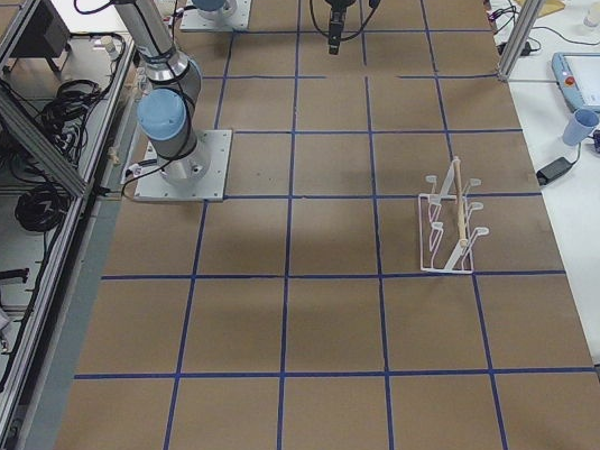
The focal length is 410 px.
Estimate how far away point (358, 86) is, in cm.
139.4
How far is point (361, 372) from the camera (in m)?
0.947
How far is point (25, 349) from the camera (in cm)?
161.9
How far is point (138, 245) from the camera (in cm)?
110.7
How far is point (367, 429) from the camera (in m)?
0.889
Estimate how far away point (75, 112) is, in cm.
219.4
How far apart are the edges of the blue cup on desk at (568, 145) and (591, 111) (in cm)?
12.1
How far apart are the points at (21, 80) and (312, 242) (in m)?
2.260
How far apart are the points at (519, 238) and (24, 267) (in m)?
1.947
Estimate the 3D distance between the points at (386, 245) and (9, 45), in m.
1.556
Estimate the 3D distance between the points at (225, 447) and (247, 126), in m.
0.889
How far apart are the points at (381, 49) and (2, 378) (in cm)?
186.6
